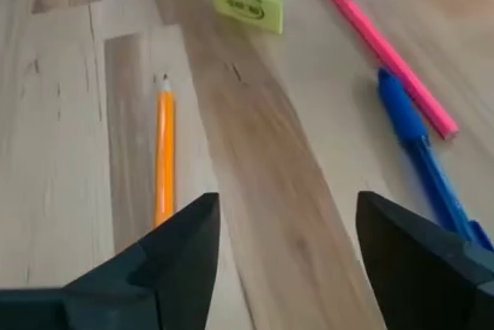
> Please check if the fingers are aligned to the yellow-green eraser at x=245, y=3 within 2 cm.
No.
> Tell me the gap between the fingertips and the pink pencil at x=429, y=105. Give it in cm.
10.5
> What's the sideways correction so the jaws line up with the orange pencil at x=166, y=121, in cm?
5.2 to the left
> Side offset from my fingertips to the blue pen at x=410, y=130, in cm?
5.6 to the right
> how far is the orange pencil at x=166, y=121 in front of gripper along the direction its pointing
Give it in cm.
7.6
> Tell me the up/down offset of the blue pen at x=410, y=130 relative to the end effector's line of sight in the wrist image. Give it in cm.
0.1 up
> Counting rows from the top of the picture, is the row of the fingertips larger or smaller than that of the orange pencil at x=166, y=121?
Larger.
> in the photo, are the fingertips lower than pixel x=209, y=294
No.
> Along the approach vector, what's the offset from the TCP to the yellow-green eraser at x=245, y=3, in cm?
13.2
